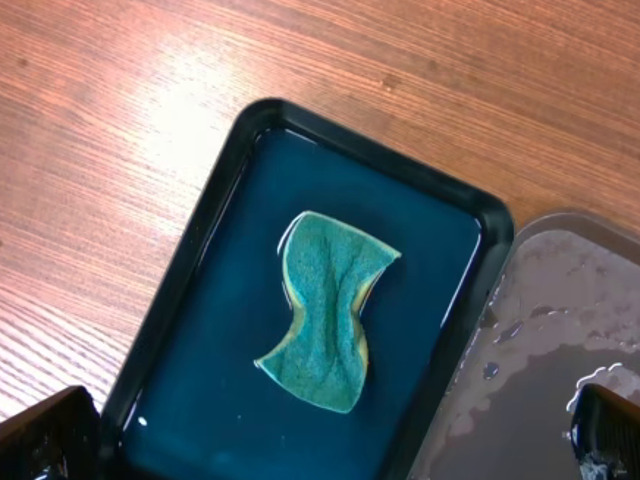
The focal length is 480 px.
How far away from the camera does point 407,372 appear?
12.69 inches

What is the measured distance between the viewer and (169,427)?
0.325 metres

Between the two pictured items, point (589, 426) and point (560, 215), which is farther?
point (560, 215)

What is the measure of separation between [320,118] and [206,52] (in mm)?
106

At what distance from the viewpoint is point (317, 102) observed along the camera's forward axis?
13.18 inches

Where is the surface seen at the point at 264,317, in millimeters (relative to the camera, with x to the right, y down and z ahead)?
(-37, 53, 326)

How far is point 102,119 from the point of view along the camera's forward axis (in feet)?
1.110

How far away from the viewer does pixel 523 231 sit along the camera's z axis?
322mm

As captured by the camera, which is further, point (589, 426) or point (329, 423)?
point (329, 423)

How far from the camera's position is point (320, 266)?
296 millimetres

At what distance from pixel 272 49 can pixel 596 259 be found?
27.0cm

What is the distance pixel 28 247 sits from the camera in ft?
1.102

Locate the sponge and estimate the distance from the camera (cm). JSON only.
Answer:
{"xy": [328, 313], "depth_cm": 29.8}

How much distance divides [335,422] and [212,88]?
246 mm

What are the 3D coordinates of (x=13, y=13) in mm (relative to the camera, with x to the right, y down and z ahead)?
(-216, -160, 343)

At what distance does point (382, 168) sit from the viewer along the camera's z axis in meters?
0.318

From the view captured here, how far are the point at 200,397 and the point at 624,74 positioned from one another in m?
0.373
